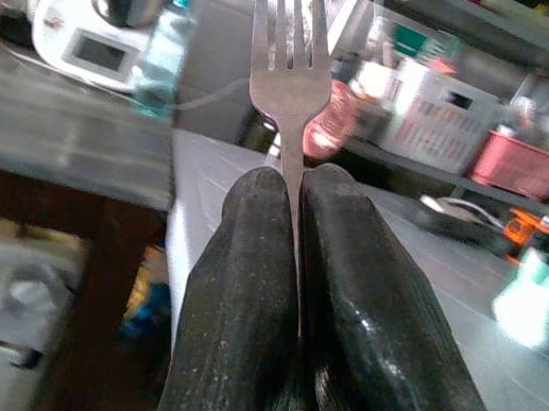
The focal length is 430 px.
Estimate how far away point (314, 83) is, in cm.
11.8
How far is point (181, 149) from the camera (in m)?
0.706
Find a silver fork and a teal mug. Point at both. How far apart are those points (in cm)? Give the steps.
Silver fork: at (288, 95), depth: about 11.7 cm
Teal mug: at (541, 307), depth: about 46.1 cm
Gap across the image: about 35.7 cm
Depth gap = 46.1 - 11.7 = 34.4 cm
Straight-line distance = sqrt(gap across the image^2 + depth gap^2) = sqrt(35.7^2 + 34.4^2) = 49.6 cm
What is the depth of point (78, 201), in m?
0.498
